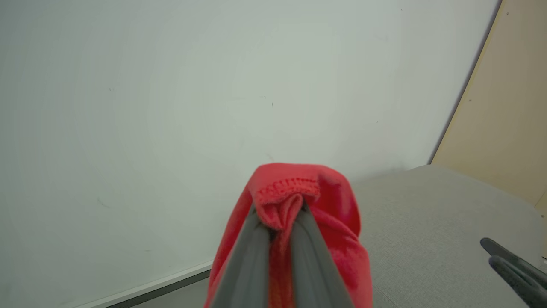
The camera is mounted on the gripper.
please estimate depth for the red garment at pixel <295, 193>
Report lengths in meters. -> Approx. 0.09 metres
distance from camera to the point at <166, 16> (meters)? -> Approx. 0.38 metres
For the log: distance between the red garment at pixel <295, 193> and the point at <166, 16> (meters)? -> Approx. 0.46 metres
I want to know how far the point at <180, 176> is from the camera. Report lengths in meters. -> Approx. 0.52 metres
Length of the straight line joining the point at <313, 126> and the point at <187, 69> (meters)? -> Approx. 0.43 metres
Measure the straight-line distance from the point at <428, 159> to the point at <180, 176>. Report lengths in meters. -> Approx. 1.67 metres
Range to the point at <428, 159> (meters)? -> Approx. 1.48 metres
